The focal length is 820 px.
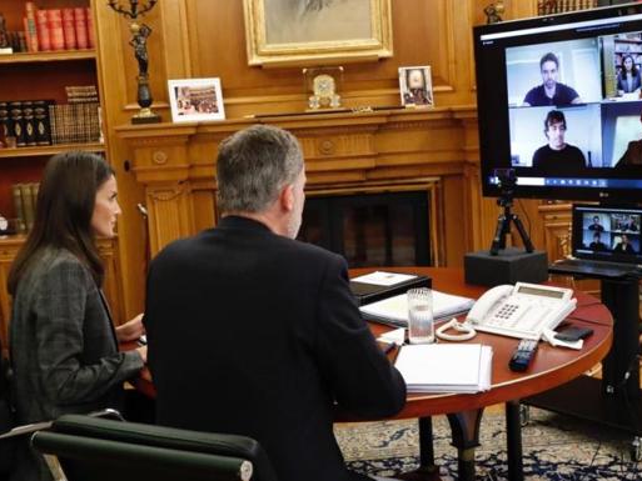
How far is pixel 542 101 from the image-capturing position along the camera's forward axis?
2915mm

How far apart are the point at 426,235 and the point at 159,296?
9.81ft

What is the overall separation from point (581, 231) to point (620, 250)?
160 mm

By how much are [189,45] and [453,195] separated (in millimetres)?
1573

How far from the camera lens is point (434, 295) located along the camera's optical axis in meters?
2.38

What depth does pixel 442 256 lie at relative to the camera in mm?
4411

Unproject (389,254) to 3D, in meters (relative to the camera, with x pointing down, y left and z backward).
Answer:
(0.08, -0.38, -4.52)

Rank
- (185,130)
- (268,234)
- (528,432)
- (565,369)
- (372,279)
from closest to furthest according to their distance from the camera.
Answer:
(268,234)
(565,369)
(372,279)
(528,432)
(185,130)

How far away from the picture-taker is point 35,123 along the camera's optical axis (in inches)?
175

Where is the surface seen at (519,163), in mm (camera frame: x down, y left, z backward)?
(-287, -737, -3026)

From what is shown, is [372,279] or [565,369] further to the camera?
[372,279]

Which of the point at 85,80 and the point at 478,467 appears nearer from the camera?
the point at 478,467

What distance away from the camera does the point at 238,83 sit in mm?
4270

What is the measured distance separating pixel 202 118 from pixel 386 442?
1915 mm

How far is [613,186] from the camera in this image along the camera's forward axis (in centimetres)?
279

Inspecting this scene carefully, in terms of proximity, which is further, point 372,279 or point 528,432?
point 528,432

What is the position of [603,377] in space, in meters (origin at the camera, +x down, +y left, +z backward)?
(0.52, -1.07, -3.09)

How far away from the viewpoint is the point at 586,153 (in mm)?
2835

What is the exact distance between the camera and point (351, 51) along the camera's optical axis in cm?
419

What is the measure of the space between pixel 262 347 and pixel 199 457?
1.06ft

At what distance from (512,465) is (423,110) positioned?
6.99 feet

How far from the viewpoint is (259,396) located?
1420 millimetres

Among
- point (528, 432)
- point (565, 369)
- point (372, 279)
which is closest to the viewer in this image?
point (565, 369)
